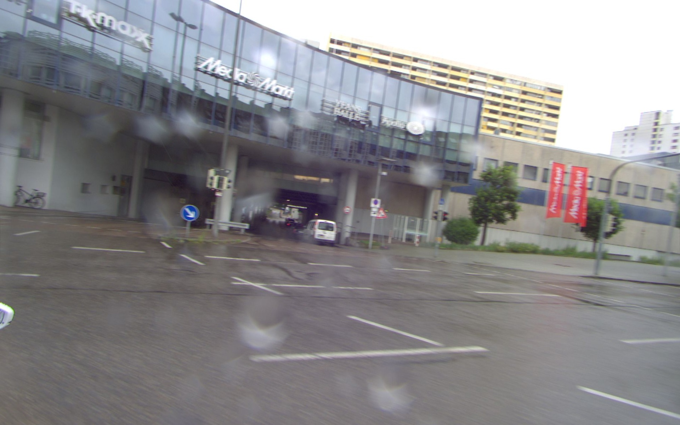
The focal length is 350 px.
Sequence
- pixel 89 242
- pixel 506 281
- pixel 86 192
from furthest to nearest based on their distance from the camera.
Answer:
pixel 86 192 > pixel 506 281 > pixel 89 242

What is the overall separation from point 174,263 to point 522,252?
2435 centimetres

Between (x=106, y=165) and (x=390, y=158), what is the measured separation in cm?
2128

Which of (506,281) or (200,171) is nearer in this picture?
(506,281)

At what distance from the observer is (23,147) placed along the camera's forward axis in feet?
62.3

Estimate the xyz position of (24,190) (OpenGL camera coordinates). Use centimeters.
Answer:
(-1740, 169, -1920)

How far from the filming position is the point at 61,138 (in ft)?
67.1

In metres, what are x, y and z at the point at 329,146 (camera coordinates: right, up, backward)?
(-0.87, 5.28, -25.30)

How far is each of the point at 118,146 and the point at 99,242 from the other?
2073 centimetres

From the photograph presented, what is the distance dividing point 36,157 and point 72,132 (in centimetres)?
277

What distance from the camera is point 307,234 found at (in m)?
26.0

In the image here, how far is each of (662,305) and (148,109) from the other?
2303cm

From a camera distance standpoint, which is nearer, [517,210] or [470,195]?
[517,210]

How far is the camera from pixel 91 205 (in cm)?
2450

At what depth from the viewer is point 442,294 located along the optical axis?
8.24 meters

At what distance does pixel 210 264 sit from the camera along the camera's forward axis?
28.1 feet

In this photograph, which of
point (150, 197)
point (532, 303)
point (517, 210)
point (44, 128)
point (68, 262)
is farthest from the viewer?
point (150, 197)

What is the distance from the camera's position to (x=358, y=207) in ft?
115

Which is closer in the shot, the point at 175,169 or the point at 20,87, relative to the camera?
the point at 20,87

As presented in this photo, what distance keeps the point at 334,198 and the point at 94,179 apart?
2042 cm

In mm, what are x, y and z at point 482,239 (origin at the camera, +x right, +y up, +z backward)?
(12966, -1556, -32181)

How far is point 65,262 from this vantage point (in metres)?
6.83

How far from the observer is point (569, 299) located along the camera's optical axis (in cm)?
964
